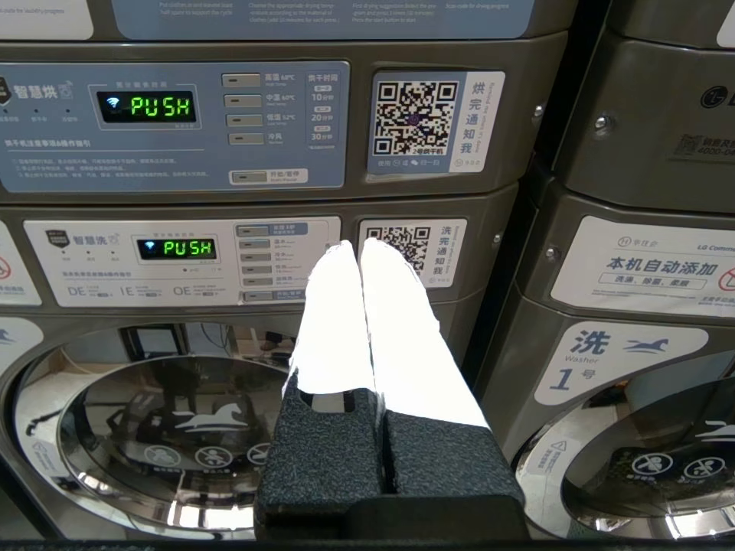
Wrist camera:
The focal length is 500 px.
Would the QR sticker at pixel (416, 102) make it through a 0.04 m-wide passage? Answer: no
